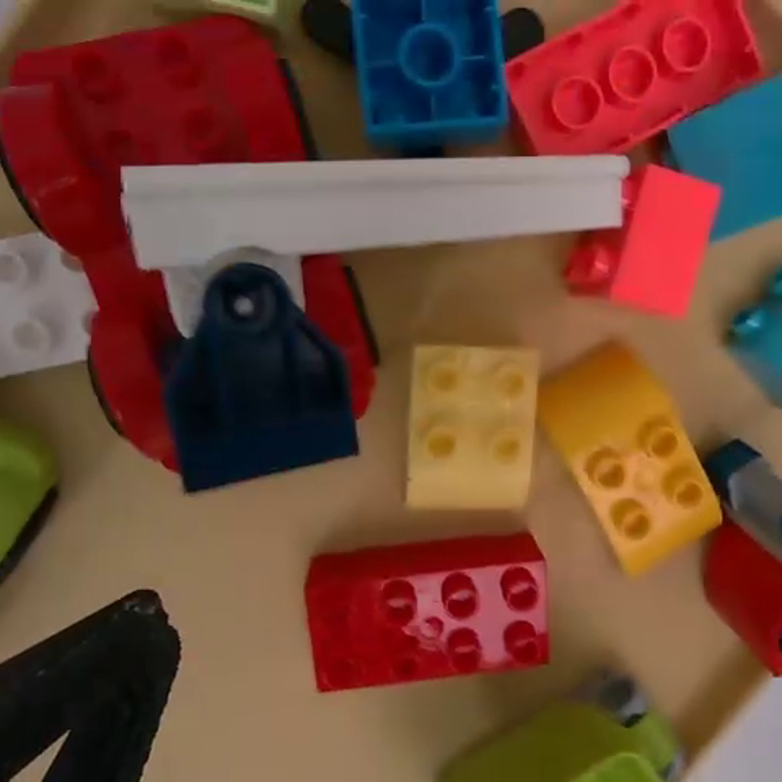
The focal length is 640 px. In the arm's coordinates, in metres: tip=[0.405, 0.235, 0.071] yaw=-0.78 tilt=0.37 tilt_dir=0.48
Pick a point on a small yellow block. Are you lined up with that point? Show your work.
Small yellow block: pixel (471, 403)
Going straight down, the gripper lands at: (444, 500)
Gap right in the picture ≈ 0.007 m
Gap up in the picture ≈ 0.026 m
Picture right, in the arm's axes = (cos(yaw), sin(yaw)) = (cos(-0.78), sin(-0.78)) = (0.711, -0.703)
Picture up, in the arm's axes = (-sin(yaw), cos(yaw)) = (0.703, 0.711)
Move = gap right × picture right + gap up × picture up = 0.007 × (0.711, -0.703) + 0.026 × (0.703, 0.711) = (0.023, 0.014) m
New position = tip + move = (0.405, 0.235) + (0.023, 0.014) = (0.428, 0.249) m
Distance to move = √(0.023² + 0.014²) = 0.027 m
Lined up (within 0.02 m)? 0.027 ≥ 0.02, so no
